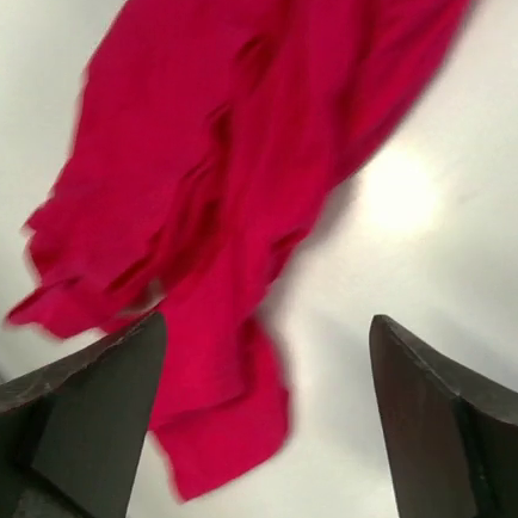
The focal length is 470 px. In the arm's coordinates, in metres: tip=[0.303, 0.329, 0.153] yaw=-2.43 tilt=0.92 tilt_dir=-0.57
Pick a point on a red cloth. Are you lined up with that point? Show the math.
Red cloth: at (238, 98)
Where the gripper would land if it went straight down: (356, 296)
Gap right in the picture ≈ -0.062 m
Gap up in the picture ≈ 0.114 m
Picture right, in the arm's axes = (cos(yaw), sin(yaw)) = (cos(-2.43), sin(-2.43)) = (-0.757, -0.653)
Picture up, in the arm's axes = (-sin(yaw), cos(yaw)) = (0.653, -0.757)
Move = gap right × picture right + gap up × picture up = -0.062 × (-0.757, -0.653) + 0.114 × (0.653, -0.757) = (0.121, -0.046) m
New position = tip + move = (0.303, 0.329) + (0.121, -0.046) = (0.424, 0.283) m
Distance to move = √(0.121² + (-0.046)²) = 0.129 m
Lined up (within 0.02 m)? 0.129 ≥ 0.02, so no
